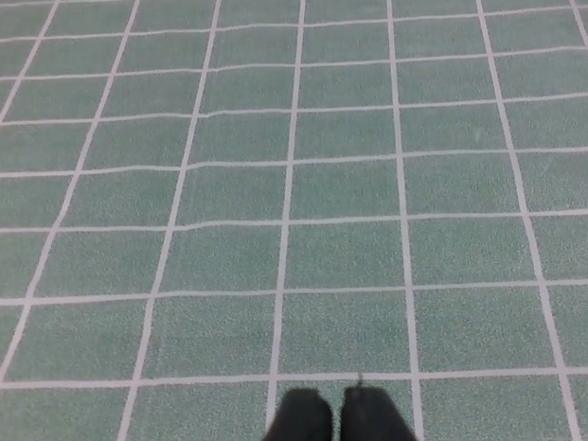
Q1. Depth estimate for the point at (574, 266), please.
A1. 31.3 cm

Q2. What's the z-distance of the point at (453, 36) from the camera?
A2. 44.3 cm

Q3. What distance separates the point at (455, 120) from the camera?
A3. 38.8 cm

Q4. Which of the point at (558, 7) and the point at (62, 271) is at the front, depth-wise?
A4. the point at (62, 271)

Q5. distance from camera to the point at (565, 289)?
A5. 30.5 cm

